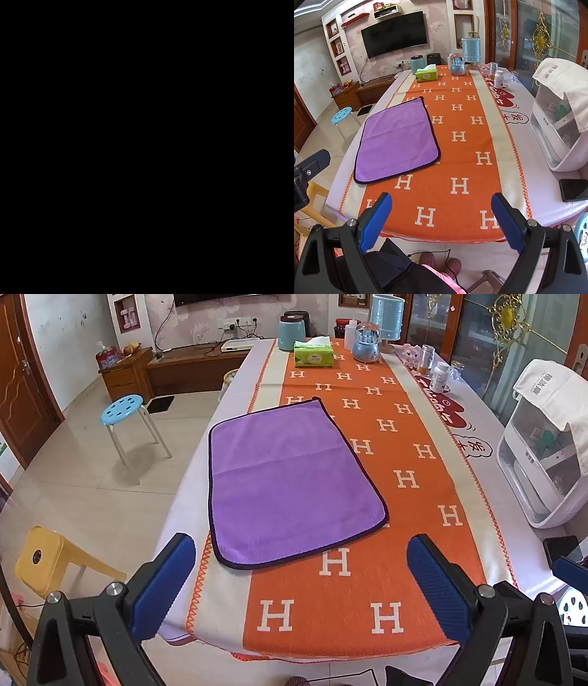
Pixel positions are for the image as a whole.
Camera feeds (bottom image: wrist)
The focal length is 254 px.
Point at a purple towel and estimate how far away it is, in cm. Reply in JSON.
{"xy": [288, 486], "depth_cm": 44.5}
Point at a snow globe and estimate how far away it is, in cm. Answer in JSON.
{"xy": [366, 343], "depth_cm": 82.7}
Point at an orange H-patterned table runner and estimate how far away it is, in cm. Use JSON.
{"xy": [407, 482], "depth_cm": 45.4}
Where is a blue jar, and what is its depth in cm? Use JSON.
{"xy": [291, 334], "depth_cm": 88.6}
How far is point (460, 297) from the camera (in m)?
0.735
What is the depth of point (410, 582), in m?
0.316
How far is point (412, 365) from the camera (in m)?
0.859
